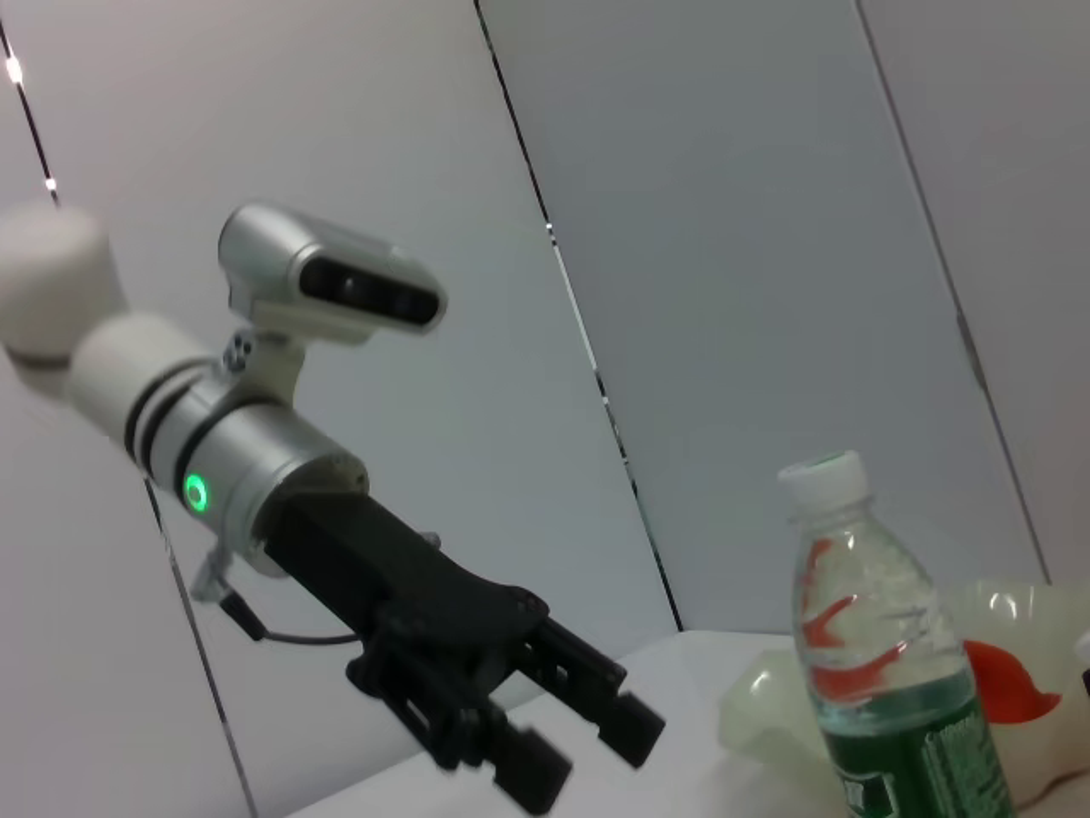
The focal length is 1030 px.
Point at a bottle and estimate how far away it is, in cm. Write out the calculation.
Pixel: (891, 682)
Opposite edges: (804, 672), (949, 627)
Apparent size = √((949 − 804)² + (672 − 627)²) = 152 px
Real size ≈ 5.4 cm
Depth = focal length × real size ÷ apparent size = 1030 × 5.4 ÷ 152 = 36.6 cm
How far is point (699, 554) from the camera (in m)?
0.910
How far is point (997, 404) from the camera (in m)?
0.618
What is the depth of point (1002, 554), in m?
0.643
